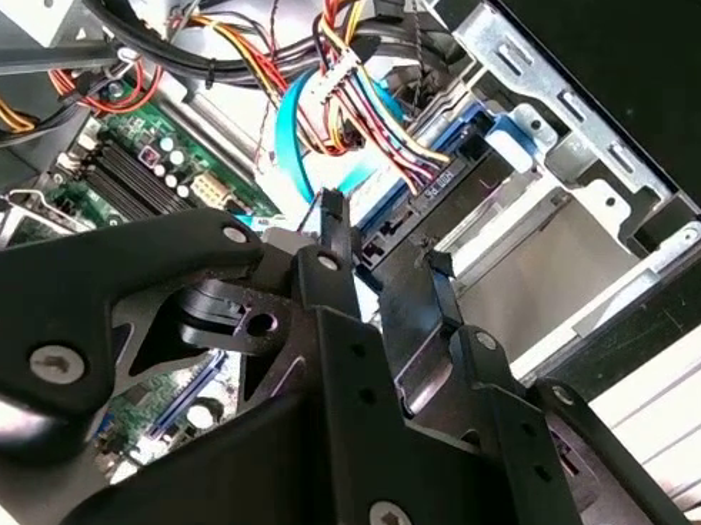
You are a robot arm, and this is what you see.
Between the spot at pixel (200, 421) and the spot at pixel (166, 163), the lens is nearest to the spot at pixel (166, 163).
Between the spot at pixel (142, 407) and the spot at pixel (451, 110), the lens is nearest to the spot at pixel (451, 110).
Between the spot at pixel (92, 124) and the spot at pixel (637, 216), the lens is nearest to the spot at pixel (637, 216).
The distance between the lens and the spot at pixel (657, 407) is 15.6 in.
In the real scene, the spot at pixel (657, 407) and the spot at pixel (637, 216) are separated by 10.7 in, point to point.
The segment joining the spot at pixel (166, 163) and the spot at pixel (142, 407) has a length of 7.8 in.
